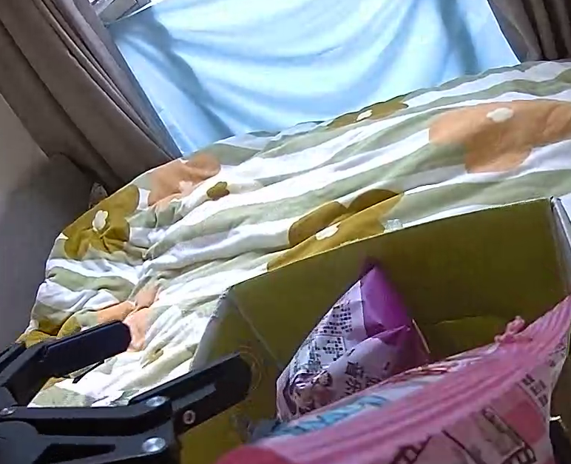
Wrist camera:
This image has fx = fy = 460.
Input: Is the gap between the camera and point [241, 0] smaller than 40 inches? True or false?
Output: False
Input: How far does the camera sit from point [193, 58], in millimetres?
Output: 1495
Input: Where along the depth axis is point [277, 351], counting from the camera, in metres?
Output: 0.344
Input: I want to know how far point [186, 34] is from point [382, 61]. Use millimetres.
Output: 666
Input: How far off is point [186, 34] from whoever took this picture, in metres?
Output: 1.438
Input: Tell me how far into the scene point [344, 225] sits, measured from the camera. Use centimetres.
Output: 81.3
